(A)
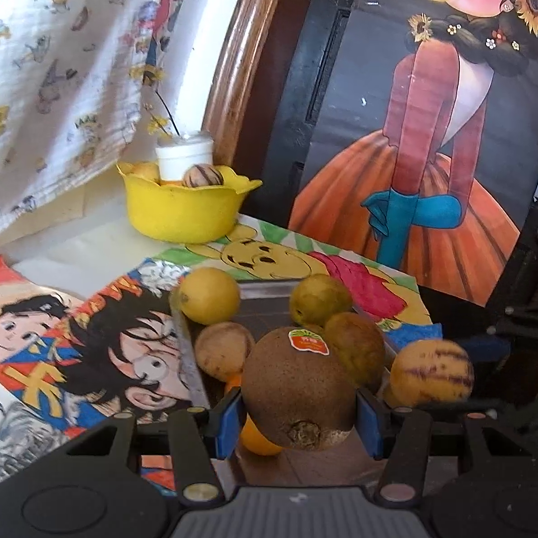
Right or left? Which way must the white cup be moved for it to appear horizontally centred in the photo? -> right
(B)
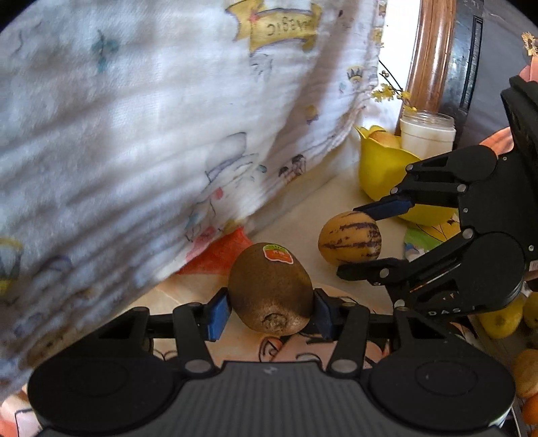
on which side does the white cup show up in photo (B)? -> right
